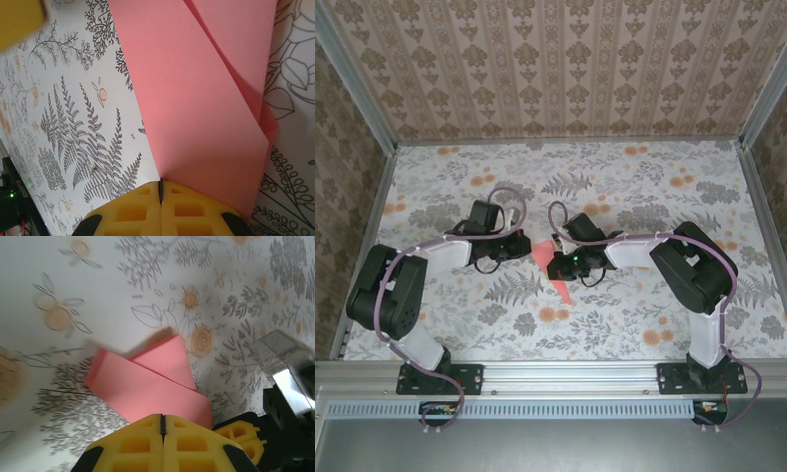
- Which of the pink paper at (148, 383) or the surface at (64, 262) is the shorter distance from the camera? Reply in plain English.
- Between the pink paper at (148, 383) and the surface at (64, 262), the one more in the foreground is the surface at (64, 262).
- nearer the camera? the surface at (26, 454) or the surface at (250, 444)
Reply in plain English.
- Weighing the surface at (26, 454) against the surface at (250, 444) for camera distance, the nearer is the surface at (26, 454).
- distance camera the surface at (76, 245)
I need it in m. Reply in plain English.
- The surface at (76, 245) has a depth from the camera of 0.106m.
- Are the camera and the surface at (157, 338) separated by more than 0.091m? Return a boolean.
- True
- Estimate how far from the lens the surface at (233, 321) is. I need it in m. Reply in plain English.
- The z-distance from the camera to the surface at (233, 321) is 0.201m.
